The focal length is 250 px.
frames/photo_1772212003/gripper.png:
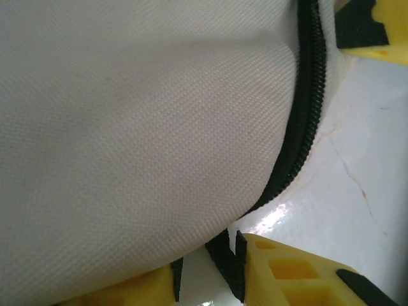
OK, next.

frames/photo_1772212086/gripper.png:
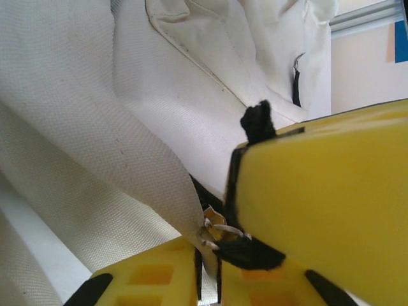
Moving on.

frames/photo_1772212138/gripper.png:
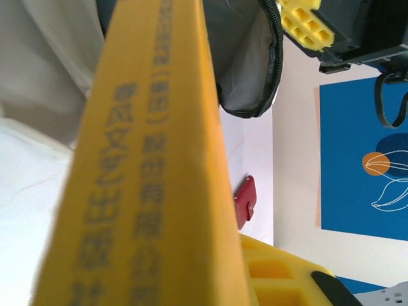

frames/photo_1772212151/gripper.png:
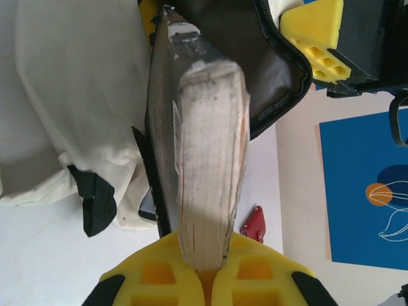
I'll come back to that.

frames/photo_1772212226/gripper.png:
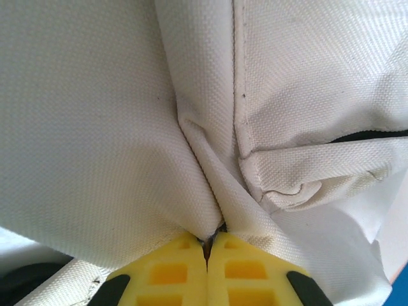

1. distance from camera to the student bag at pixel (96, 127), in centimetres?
roughly 7.3 centimeters
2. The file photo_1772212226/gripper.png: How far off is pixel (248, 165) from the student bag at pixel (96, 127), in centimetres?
roughly 5.5 centimeters
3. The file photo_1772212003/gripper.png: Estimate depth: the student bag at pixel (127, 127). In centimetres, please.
roughly 6.2 centimeters
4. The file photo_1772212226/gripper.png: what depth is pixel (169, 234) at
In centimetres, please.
roughly 9.2 centimeters
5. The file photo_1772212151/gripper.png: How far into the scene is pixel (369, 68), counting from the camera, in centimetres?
roughly 17.2 centimeters
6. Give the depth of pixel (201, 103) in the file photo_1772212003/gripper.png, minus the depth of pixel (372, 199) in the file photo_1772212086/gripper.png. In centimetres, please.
3.3 centimeters
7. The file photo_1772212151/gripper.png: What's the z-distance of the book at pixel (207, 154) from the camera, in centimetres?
roughly 5.5 centimeters
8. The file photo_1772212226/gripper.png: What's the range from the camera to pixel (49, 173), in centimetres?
roughly 7.3 centimeters
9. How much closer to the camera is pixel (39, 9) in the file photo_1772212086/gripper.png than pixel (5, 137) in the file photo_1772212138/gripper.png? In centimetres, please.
10.9 centimeters
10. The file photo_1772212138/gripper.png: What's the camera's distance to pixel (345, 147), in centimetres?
roughly 68.3 centimeters
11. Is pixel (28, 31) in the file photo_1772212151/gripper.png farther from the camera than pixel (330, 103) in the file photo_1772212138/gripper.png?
no
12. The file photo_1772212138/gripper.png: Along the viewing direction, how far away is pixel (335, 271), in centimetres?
roughly 69.2 centimeters
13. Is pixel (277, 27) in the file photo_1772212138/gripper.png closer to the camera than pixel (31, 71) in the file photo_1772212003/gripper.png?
no
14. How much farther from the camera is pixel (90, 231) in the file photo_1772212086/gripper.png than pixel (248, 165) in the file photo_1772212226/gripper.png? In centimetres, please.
2.2 centimeters
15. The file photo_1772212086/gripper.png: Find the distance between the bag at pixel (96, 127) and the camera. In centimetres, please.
roughly 8.0 centimeters
